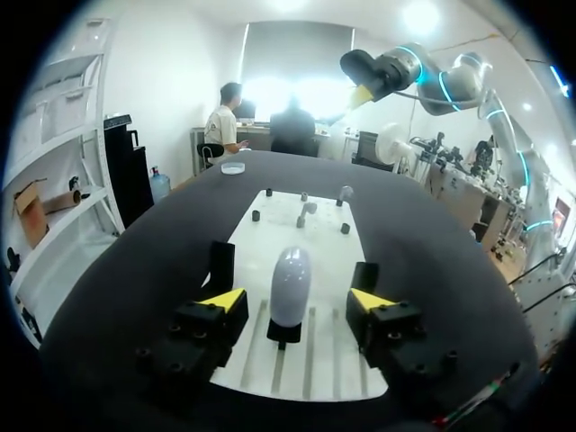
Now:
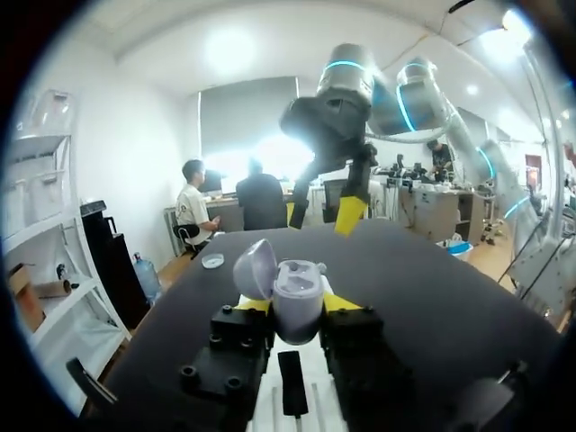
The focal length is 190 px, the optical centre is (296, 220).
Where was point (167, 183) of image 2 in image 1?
[199, 105]
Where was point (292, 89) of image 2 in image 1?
[348, 39]
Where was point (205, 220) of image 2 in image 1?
[232, 141]
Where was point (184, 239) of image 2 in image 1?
[207, 158]
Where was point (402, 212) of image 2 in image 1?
[428, 189]
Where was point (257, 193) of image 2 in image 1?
[291, 125]
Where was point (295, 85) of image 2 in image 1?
[351, 36]
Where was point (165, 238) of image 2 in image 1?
[187, 155]
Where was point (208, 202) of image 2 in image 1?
[238, 127]
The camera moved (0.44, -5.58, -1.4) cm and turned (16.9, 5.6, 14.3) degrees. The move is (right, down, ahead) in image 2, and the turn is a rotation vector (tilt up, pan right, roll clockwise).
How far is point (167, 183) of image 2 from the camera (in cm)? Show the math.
Match in image 1: (199, 105)
Lens distortion: too large to triangulate
Estimated depth ≈ 211.6 cm
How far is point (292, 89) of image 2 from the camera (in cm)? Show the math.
Match in image 1: (348, 39)
Lens distortion: too large to triangulate
Estimated depth ≈ 235.4 cm
